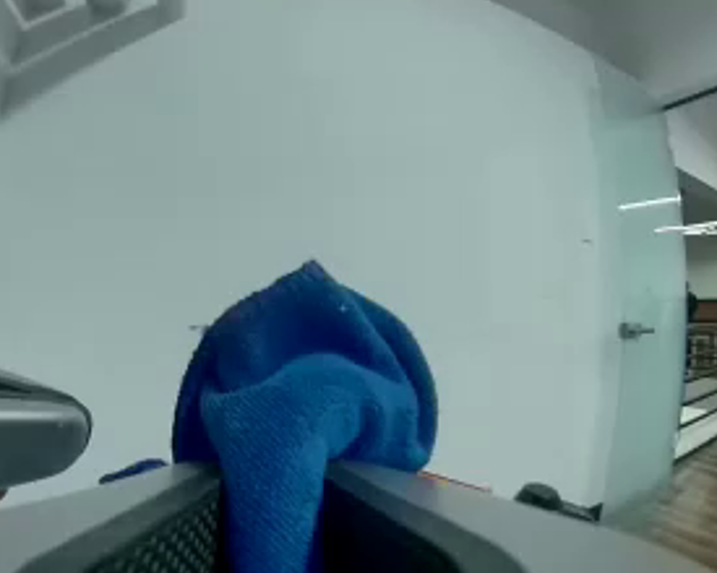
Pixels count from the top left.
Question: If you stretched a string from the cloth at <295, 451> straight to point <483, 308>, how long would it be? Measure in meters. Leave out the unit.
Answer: 1.484

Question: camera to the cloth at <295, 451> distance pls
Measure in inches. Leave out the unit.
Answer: 3.6

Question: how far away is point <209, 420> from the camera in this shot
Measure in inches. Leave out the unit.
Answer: 3.7

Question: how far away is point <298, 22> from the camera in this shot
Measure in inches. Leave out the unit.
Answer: 48.5

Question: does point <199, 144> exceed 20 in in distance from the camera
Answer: yes

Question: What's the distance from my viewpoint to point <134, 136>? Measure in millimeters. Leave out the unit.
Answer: 997

